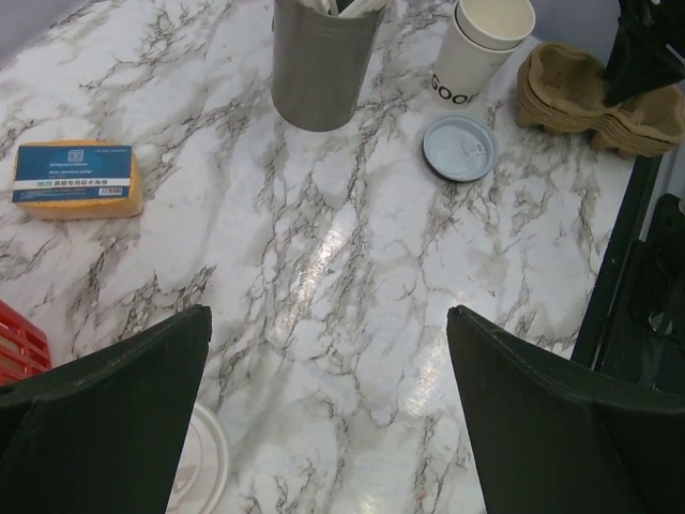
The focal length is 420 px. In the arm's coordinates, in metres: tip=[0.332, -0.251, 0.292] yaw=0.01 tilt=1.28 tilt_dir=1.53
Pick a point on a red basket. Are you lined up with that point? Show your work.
Red basket: at (25, 353)
Going straight down, the gripper lands at: (291, 392)
Offset right in the picture ≈ -0.202 m
Offset up in the picture ≈ 0.016 m
Picture right, in the arm's axes = (cos(yaw), sin(yaw)) = (cos(0.01), sin(0.01)) = (1.000, 0.010)
Picture up, in the arm's axes = (-sin(yaw), cos(yaw)) = (-0.010, 1.000)
Move = offset right × picture right + offset up × picture up = -0.202 × (1.000, 0.010) + 0.016 × (-0.010, 1.000) = (-0.202, 0.014) m
Target = tip + move = (0.332, -0.251) + (-0.202, 0.014) = (0.130, -0.237) m
Distance to move = √((-0.202)² + 0.014²) = 0.202 m
Lined up (within 0.02 m)? 0.202 ≥ 0.02, so no
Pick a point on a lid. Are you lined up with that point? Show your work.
Lid: at (460, 147)
Going straight down, the gripper lands at: (291, 392)
Offset right in the picture ≈ 0.194 m
Offset up in the picture ≈ 0.292 m
Picture right, in the arm's axes = (cos(yaw), sin(yaw)) = (cos(0.01), sin(0.01)) = (1.000, 0.010)
Picture up, in the arm's axes = (-sin(yaw), cos(yaw)) = (-0.010, 1.000)
Move = offset right × picture right + offset up × picture up = 0.194 × (1.000, 0.010) + 0.292 × (-0.010, 1.000) = (0.191, 0.294) m
Target = tip + move = (0.332, -0.251) + (0.191, 0.294) = (0.523, 0.043) m
Distance to move = √(0.191² + 0.294²) = 0.351 m
Lined up (within 0.02 m)? 0.351 ≥ 0.02, so no
